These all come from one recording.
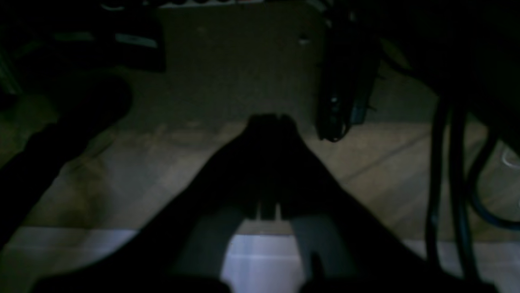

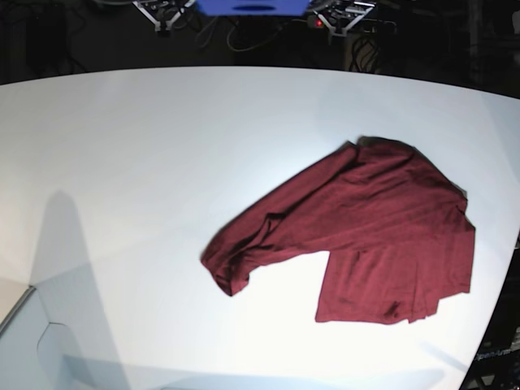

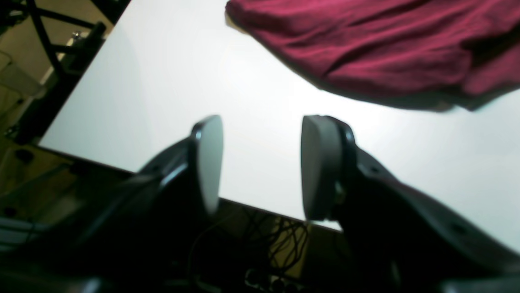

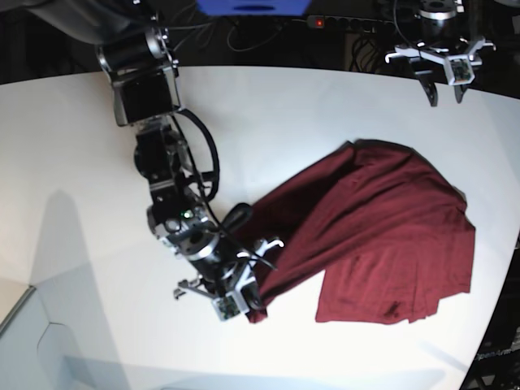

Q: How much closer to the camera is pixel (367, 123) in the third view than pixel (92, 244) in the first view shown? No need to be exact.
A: 86 centimeters
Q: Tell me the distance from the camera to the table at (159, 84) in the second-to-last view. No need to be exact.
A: ~30 centimeters
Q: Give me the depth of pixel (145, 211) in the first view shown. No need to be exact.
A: ~102 centimeters
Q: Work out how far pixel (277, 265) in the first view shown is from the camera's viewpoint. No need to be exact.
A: ~96 centimeters
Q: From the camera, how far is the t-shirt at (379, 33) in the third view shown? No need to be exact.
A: ~21 centimeters
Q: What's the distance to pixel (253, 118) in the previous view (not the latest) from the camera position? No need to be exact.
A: ~25 centimeters
